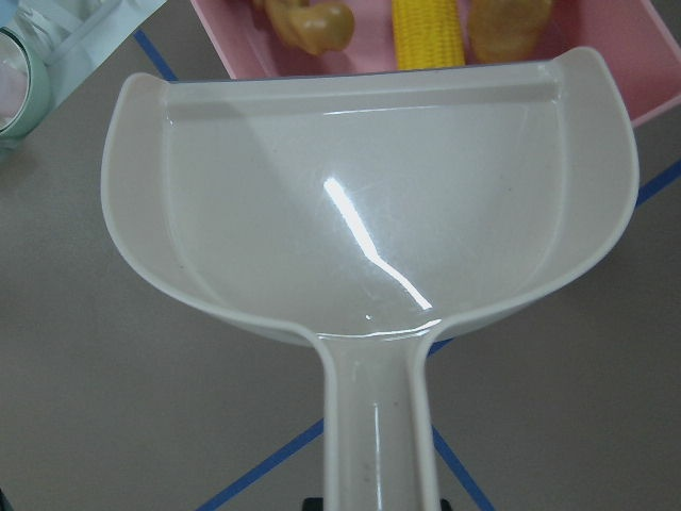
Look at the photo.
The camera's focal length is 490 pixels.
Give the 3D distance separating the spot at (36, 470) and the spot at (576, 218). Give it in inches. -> I get 21.1 inches.
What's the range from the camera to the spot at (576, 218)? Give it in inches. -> About 8.5 inches.
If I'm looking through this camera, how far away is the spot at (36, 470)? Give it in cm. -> 48.6 centimeters from the camera.
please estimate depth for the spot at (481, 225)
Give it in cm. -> Estimated at 22.8 centimeters.
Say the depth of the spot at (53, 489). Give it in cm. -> Roughly 48.2 centimeters.
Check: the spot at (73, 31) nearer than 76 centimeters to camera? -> yes
